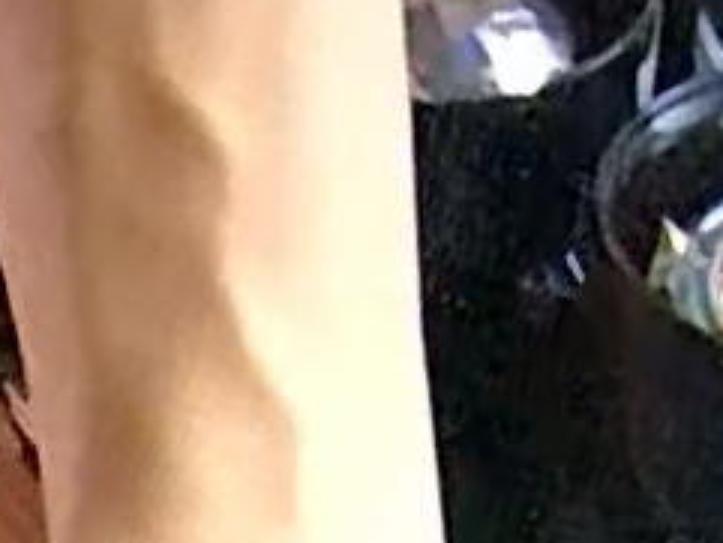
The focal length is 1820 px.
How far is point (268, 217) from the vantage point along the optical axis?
0.228m

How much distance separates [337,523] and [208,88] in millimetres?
56

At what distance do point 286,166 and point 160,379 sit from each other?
33mm

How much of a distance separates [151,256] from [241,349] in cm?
1.6

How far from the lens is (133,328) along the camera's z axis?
0.218 metres

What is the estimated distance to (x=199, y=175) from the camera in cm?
22.4

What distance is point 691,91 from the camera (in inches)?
19.77

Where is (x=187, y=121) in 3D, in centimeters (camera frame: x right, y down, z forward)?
(-2.2, -1.9, 22.6)

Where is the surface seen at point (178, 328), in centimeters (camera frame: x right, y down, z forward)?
(-2.2, 0.7, 21.8)

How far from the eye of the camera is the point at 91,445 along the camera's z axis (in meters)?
0.217

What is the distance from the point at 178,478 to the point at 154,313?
0.020 meters

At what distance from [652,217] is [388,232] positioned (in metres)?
0.251

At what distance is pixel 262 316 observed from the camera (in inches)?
8.84

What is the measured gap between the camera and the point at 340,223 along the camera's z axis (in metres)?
0.238

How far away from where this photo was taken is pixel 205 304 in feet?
0.723

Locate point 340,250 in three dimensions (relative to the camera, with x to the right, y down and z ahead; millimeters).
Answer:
(-3, -3, 239)

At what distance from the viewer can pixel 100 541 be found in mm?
212
